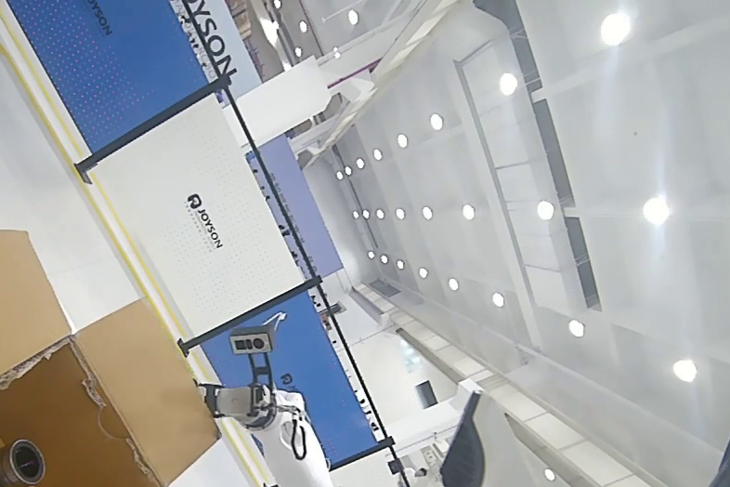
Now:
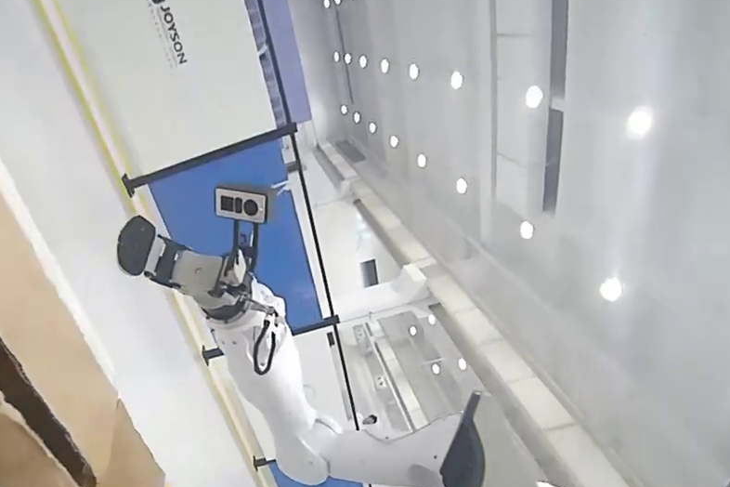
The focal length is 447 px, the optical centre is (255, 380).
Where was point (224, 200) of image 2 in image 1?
[238, 343]
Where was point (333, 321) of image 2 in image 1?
[388, 442]
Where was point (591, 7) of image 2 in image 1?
[574, 128]
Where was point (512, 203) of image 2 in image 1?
[554, 305]
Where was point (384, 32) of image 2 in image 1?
[394, 187]
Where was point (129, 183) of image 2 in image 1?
[184, 346]
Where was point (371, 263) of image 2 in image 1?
[425, 385]
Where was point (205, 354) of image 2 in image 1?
out of view
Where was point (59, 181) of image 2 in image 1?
hidden
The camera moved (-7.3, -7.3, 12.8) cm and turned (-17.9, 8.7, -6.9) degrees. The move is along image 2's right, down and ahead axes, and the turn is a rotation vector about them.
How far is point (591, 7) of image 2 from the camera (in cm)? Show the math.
Same point in image 1: (574, 128)
Lens distortion: too large to triangulate
Depth: about 366.2 cm
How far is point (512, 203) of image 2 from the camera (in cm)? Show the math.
Same point in image 1: (554, 305)
Lens distortion: too large to triangulate
Depth: about 534.3 cm
